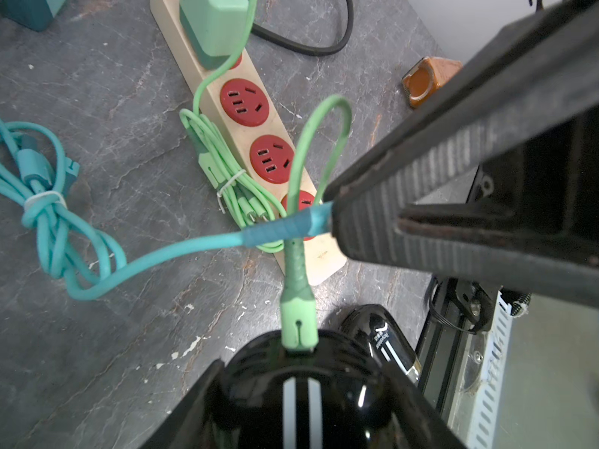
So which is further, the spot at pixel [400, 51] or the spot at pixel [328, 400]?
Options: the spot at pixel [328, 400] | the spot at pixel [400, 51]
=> the spot at pixel [400, 51]
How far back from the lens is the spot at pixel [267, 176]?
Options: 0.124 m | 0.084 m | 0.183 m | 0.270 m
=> 0.183 m
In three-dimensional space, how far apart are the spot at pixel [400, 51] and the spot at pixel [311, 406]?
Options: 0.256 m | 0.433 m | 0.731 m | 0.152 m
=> 0.433 m
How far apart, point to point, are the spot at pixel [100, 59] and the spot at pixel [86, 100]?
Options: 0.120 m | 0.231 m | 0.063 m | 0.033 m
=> 0.033 m
